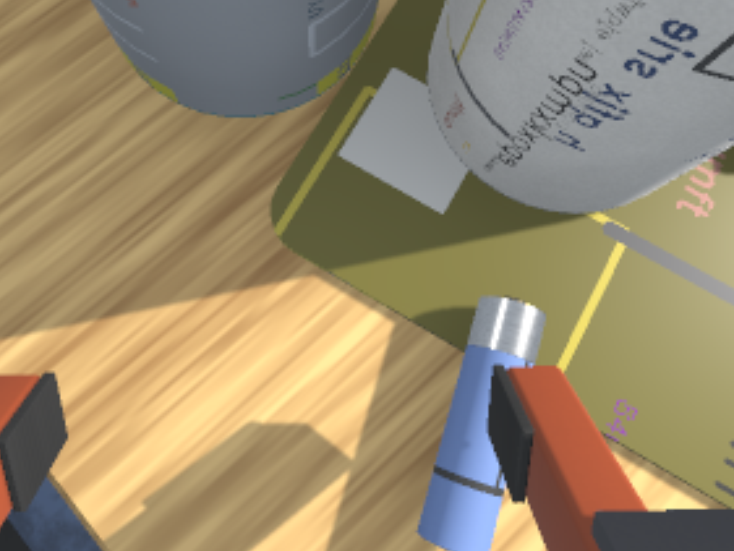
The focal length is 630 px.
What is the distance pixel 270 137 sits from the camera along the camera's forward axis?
0.493 feet

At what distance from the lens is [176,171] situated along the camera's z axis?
147 mm

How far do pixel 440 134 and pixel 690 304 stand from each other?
69 mm

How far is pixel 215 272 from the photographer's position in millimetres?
144

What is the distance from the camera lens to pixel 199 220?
0.477 ft

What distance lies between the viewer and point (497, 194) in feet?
0.491

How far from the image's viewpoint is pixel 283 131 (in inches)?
5.93

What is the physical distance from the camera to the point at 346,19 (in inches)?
4.81

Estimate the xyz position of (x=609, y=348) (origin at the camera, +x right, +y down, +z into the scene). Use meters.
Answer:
(0.054, 0.016, 0.146)

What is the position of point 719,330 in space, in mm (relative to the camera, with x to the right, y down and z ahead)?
(80, 12, 149)

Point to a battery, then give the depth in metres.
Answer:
(466, 442), 0.127 metres

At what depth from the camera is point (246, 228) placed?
146 millimetres
